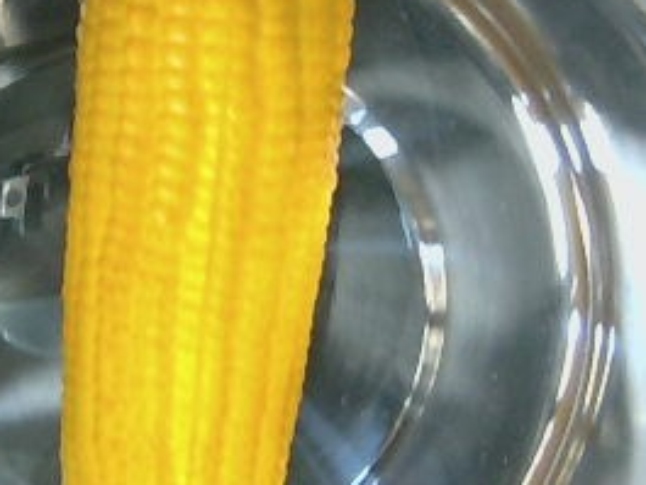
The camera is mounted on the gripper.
What's the depth of the spot at <505, 49> in this frame?
A) 9.2 in B) 38.3 in C) 18.8 in D) 78.1 in
Answer: A
Is the spot at <186, 449> or the spot at <474, 449> the nearer one?
A) the spot at <186, 449> B) the spot at <474, 449>
Answer: A
How far into the scene is the spot at <247, 157>, counting from the camera?
A) 3.8 in B) 7.7 in C) 32.0 in D) 15.7 in
Answer: B
Now find how far the spot at <637, 378> is from the spot at <505, 49>.
A) 1.9 in B) 2.9 in C) 0.8 in D) 1.2 in
Answer: B
which is nearer, the spot at <610, 203> or the spot at <191, 67>
A) the spot at <610, 203> B) the spot at <191, 67>
Answer: B
Distance of the spot at <637, 378> from the lens?
A) 4.9 in B) 9.6 in
Answer: B
Please estimate how far the spot at <186, 449> lies from the spot at <191, 67>.
A) 4.6 in B) 1.8 in C) 2.9 in
Answer: C
